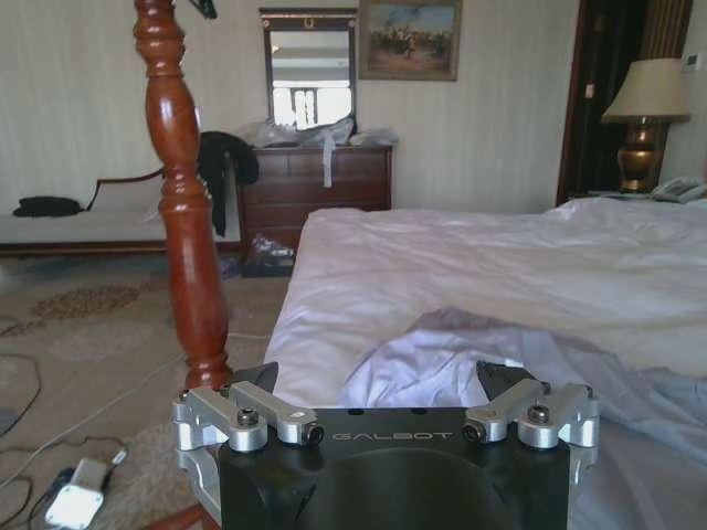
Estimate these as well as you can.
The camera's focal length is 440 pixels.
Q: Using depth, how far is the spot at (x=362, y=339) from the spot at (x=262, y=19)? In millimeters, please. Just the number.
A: 3420
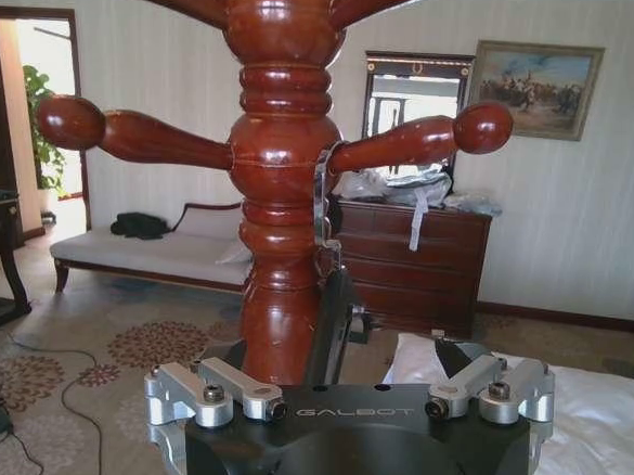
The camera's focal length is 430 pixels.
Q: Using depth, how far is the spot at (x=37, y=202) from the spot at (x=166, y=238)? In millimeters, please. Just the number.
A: 2171
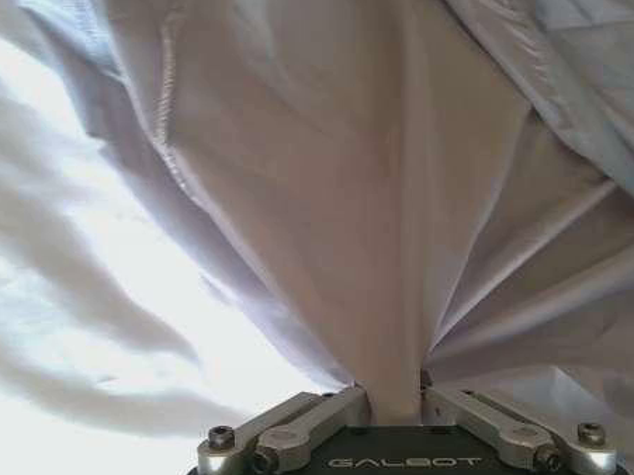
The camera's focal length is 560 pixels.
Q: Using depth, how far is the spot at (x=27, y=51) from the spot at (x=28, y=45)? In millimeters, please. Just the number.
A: 3
